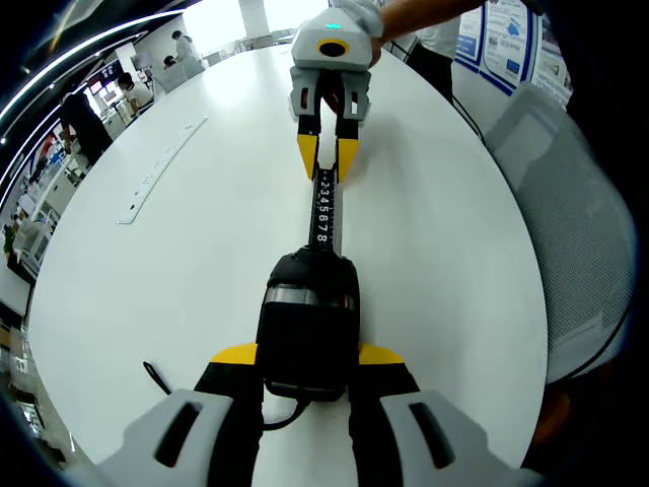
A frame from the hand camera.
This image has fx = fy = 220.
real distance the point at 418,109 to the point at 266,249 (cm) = 40
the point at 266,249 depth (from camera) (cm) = 20
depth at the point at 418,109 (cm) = 34
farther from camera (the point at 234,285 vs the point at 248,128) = point at 248,128
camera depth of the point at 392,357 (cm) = 9
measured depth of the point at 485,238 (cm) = 19
